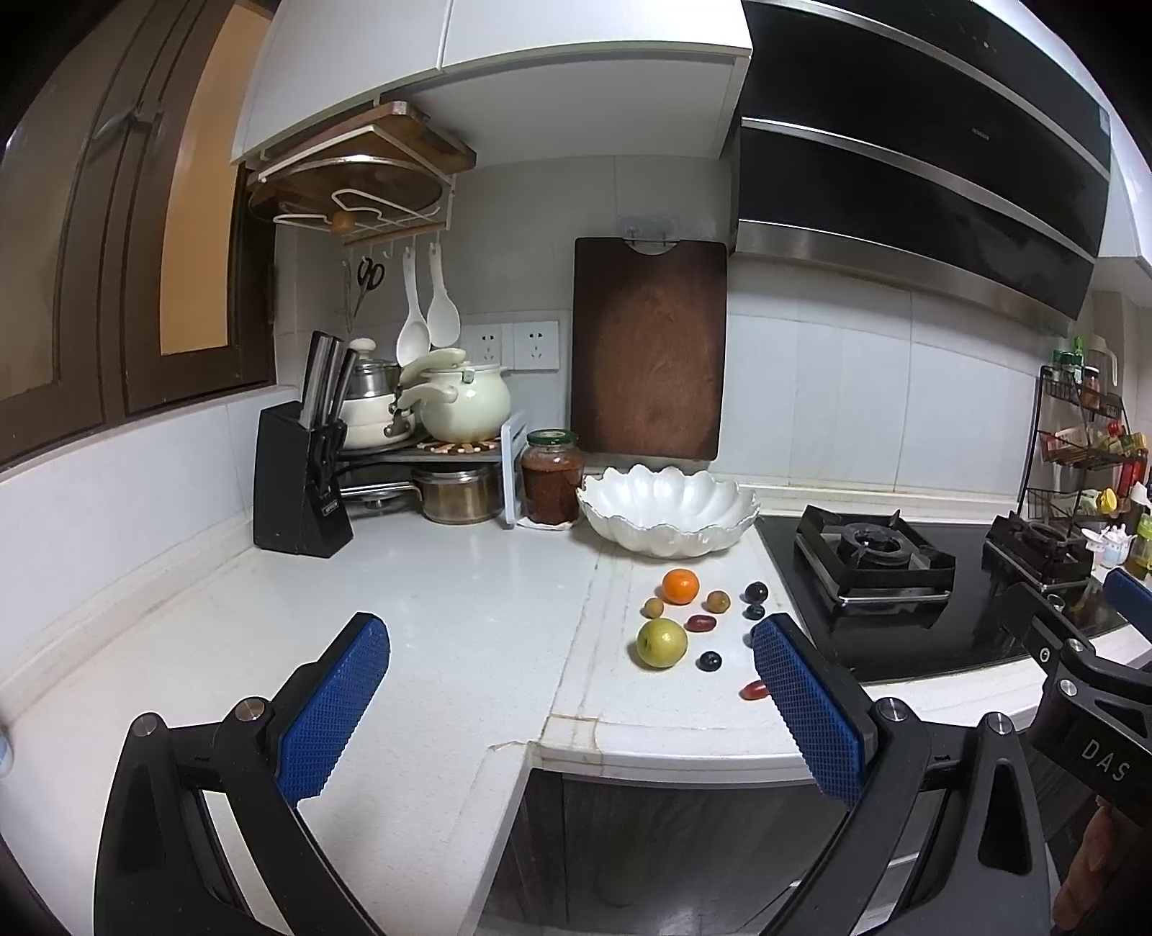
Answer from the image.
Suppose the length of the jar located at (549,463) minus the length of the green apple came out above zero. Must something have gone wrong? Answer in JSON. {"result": "no"}
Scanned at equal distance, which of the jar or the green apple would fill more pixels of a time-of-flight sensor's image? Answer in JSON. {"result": "the jar"}
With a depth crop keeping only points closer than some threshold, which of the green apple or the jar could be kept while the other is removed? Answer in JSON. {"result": "the green apple"}
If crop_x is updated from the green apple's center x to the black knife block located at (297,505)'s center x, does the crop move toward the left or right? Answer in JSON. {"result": "left"}
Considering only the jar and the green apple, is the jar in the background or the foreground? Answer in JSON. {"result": "the background"}
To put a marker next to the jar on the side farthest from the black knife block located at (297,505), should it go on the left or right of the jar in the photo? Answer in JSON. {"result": "right"}
